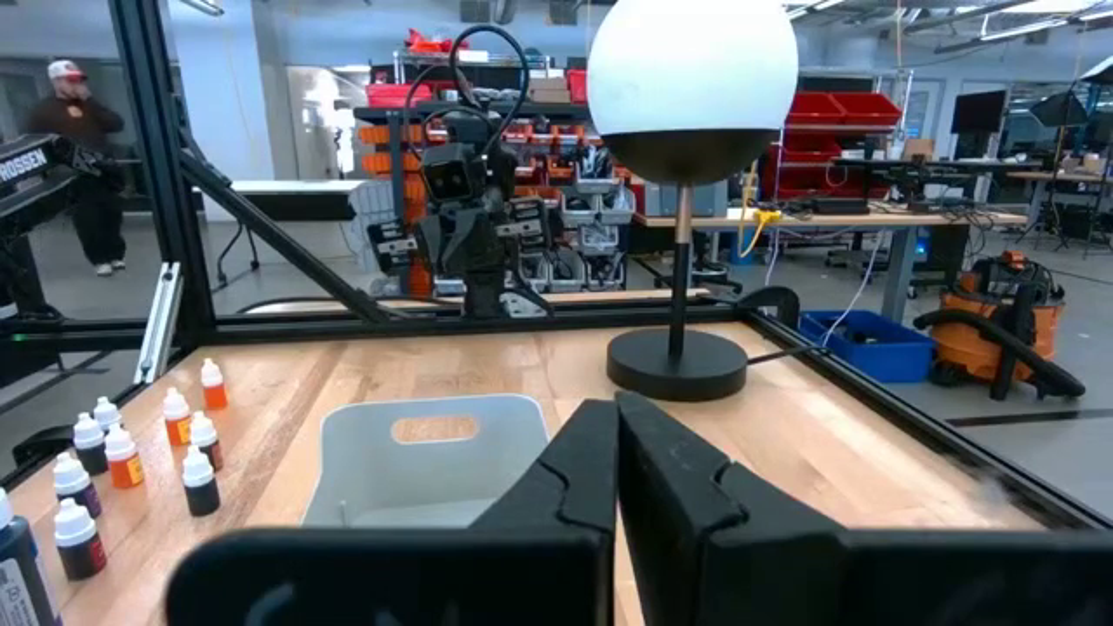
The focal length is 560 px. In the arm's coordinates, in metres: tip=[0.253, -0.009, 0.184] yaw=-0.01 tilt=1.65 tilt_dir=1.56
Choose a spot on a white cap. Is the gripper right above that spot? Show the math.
White cap: at (75, 527)
Going straight down, the gripper lands: below the image
Offset right in the image ≈ -0.293 m
Offset up in the image ≈ 0.175 m
Image right, in the arm's axes = (cos(yaw), sin(yaw)) = (cos(-0.01), sin(-0.01)) = (1.000, -0.010)
Image up, in the arm's axes = (-sin(yaw), cos(yaw)) = (0.010, 1.000)
Move = offset right × image right + offset up × image up = -0.293 × (1.000, -0.010) + 0.175 × (0.010, 1.000) = (-0.291, 0.178) m
New position = tip + move = (0.253, -0.009) + (-0.291, 0.178) = (-0.038, 0.169) m
Length of the move = √((-0.291)² + 0.178²) = 0.341 m
Lined up (within 0.02 m)? 0.341 ≥ 0.02, so no
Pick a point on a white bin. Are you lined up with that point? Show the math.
White bin: at (426, 484)
Going straight down, the gripper lands: below the image
Offset right in the image ≈ -0.105 m
Offset up in the image ≈ 0.244 m
Image right, in the arm's axes = (cos(yaw), sin(yaw)) = (cos(-0.01), sin(-0.01)) = (1.000, -0.010)
Image up, in the arm's axes = (-sin(yaw), cos(yaw)) = (0.010, 1.000)
Move = offset right × image right + offset up × image up = -0.105 × (1.000, -0.010) + 0.244 × (0.010, 1.000) = (-0.103, 0.245) m
New position = tip + move = (0.253, -0.009) + (-0.103, 0.245) = (0.150, 0.236) m
Length of the move = √((-0.103)² + 0.245²) = 0.266 m
Lined up (within 0.02 m)? 0.266 ≥ 0.02, so no
